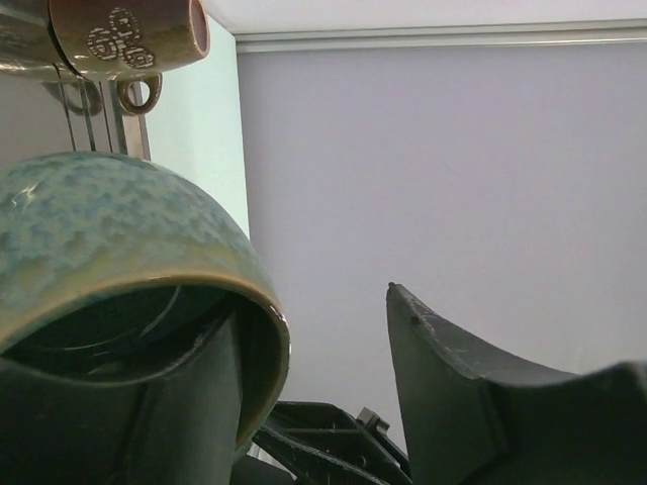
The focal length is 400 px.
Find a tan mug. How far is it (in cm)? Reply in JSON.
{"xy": [122, 40], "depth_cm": 26.1}
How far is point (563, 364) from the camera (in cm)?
85.1
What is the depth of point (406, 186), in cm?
78.2
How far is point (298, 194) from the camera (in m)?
0.80
